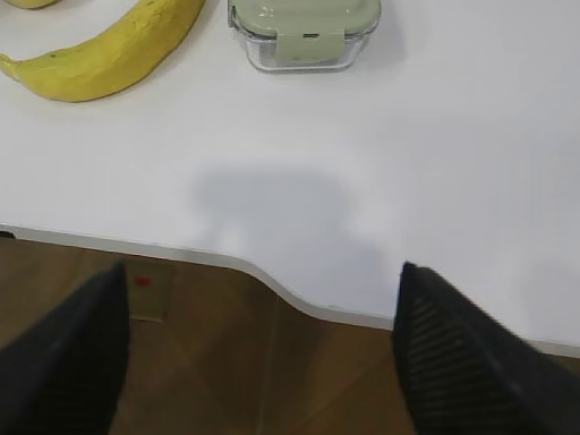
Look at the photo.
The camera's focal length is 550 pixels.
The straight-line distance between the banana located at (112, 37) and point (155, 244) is 6.1 inches.
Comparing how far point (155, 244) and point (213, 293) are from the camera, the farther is point (213, 293).
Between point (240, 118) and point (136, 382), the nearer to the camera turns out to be point (240, 118).
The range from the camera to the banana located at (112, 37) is 15.1 inches.
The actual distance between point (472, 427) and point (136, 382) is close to 40.8 inches.
